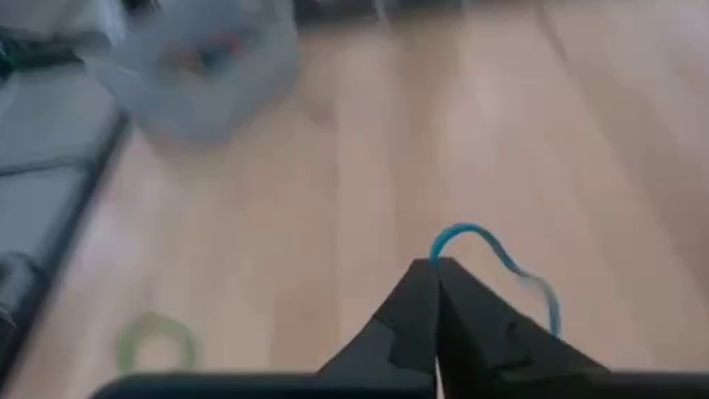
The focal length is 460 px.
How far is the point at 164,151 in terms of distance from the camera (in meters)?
0.478

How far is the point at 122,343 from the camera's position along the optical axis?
32.7 cm

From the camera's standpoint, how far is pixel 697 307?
0.867 ft

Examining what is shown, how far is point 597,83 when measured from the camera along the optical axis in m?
0.429

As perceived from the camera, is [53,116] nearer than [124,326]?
No

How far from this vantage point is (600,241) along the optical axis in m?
0.310

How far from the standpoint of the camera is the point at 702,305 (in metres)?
0.264

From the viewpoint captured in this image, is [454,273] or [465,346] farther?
[454,273]

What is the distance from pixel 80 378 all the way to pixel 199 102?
250mm

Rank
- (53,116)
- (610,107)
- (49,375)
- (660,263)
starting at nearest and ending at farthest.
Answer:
1. (660,263)
2. (49,375)
3. (610,107)
4. (53,116)

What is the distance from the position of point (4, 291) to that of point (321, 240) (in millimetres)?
241

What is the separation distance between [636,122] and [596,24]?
0.176m

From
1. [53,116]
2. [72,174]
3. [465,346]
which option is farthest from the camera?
[53,116]

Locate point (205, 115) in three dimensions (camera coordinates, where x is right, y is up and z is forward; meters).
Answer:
(-0.143, 0.081, 0.454)

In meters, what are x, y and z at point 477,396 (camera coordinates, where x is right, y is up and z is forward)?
(0.018, -0.030, 0.066)

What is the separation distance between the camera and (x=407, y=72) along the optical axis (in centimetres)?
50.0

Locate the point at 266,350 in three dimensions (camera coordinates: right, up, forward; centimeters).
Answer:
(-5.7, -10.0, 30.3)

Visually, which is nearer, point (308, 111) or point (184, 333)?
point (184, 333)

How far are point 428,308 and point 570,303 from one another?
0.805ft

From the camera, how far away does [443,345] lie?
0.280 feet

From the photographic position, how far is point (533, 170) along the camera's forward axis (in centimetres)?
36.8

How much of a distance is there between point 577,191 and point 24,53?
716 mm

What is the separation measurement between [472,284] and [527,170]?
30.8 centimetres
